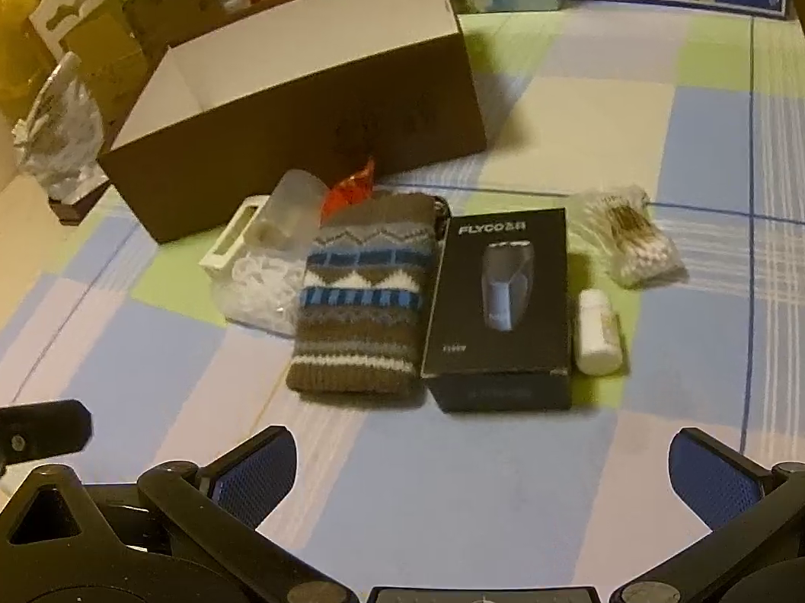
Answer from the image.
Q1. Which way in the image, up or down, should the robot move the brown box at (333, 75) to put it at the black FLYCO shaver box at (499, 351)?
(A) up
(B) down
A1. B

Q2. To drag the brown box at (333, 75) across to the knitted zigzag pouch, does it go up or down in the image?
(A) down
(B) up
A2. A

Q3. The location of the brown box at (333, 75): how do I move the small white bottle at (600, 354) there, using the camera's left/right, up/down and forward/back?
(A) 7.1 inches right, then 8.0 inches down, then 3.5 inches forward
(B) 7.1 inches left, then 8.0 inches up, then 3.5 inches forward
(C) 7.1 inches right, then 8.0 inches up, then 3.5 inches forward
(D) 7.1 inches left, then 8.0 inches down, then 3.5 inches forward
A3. B

